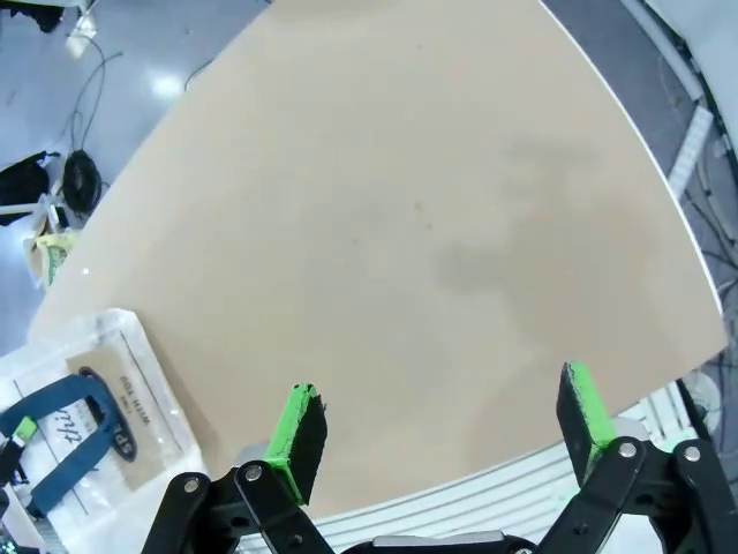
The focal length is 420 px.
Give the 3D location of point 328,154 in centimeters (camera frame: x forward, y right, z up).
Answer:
(40.8, -4.7, 13.3)

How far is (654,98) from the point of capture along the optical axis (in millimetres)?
1046

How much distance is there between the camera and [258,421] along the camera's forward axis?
47.4 cm

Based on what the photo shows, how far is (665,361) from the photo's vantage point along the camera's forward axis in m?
0.349

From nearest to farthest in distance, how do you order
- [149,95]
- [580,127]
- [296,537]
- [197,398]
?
[296,537]
[580,127]
[197,398]
[149,95]

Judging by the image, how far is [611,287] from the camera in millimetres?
357

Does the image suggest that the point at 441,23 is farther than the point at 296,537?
Yes

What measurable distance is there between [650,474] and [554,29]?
0.411 m

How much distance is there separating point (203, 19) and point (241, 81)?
1.417m

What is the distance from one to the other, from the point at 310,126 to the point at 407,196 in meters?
0.126

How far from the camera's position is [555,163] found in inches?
14.03

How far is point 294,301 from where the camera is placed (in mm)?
439

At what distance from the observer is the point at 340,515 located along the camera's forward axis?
1.535 feet

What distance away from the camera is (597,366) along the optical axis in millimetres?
368

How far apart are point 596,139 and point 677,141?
1089mm

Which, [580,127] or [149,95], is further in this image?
[149,95]

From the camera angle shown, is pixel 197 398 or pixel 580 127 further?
pixel 197 398

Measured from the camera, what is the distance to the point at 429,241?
39.6 centimetres

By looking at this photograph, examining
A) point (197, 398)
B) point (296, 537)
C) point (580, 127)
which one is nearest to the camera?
point (296, 537)

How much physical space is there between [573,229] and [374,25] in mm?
285

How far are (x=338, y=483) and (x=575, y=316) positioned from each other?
0.323 m

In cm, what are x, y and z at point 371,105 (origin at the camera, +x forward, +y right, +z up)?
(39.0, -0.3, 17.8)

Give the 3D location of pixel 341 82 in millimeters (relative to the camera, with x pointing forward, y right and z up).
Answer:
(393, -33, 207)
